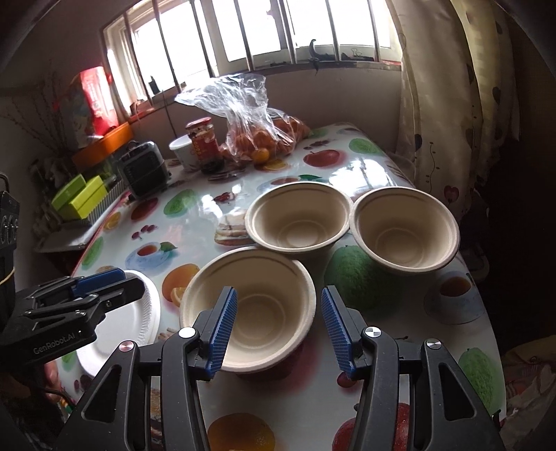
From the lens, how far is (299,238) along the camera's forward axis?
281 millimetres

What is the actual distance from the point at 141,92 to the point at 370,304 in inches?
39.54

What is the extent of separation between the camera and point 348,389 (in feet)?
0.48

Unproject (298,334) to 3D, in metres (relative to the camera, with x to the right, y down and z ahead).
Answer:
(0.017, 0.077, 0.154)

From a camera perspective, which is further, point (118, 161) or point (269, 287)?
point (118, 161)

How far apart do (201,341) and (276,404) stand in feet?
0.46

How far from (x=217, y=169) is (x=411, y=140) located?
608 millimetres

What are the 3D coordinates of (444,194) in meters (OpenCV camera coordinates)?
(0.403, -0.099, 0.395)

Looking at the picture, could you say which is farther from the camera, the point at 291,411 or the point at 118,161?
the point at 118,161

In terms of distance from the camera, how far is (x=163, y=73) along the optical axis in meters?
0.54

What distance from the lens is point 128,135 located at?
0.63m

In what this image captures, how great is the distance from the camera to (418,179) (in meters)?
0.43

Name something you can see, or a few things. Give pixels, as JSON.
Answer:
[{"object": "window", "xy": [263, 31]}]

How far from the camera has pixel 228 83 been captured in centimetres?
43.9

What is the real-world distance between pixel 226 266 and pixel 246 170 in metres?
0.30

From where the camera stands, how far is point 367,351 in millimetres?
63

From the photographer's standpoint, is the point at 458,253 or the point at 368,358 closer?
the point at 368,358

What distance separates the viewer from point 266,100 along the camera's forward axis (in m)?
0.48
